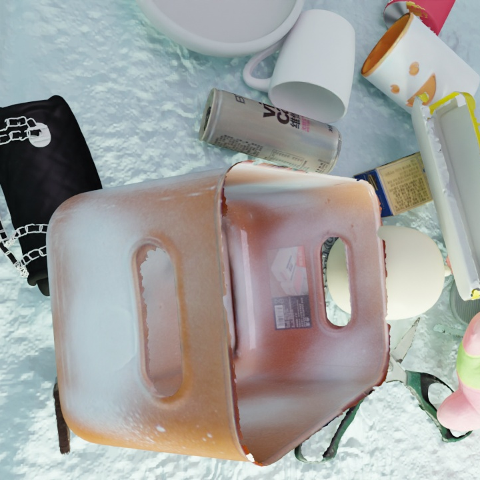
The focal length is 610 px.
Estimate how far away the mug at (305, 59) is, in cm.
62.8
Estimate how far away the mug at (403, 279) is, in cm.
62.1
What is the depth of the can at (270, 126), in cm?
61.2
